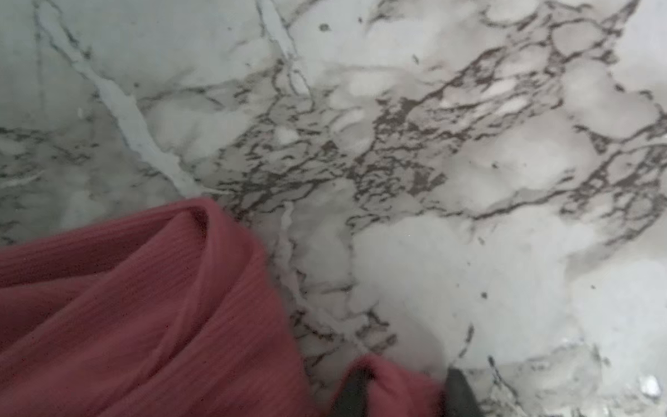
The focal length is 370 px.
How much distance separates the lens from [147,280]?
9.6 centimetres

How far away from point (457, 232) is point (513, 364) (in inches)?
1.39

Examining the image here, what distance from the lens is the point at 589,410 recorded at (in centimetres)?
9.0

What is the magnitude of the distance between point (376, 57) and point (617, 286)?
85mm

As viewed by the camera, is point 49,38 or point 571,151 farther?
point 49,38

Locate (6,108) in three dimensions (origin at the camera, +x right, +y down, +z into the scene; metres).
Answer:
(-0.092, -0.028, 0.126)

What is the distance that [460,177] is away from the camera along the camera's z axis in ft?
0.311

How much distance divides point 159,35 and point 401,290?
9.5 centimetres

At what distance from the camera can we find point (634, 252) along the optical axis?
85 millimetres

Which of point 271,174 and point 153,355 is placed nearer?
point 153,355

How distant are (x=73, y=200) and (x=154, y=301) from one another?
0.049m

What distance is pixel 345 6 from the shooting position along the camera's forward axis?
10.0 cm

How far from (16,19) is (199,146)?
65 millimetres

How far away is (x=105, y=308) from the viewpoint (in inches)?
3.73

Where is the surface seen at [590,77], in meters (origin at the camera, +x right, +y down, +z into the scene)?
(0.067, -0.032, 0.085)

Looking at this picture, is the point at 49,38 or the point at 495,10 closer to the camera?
the point at 495,10

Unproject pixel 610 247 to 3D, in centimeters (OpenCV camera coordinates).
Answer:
(7.1, 1.0, 8.6)

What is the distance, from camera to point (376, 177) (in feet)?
0.330

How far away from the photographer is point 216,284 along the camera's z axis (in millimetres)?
88

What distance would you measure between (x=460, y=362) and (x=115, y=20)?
0.131 m

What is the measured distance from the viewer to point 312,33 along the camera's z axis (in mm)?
103
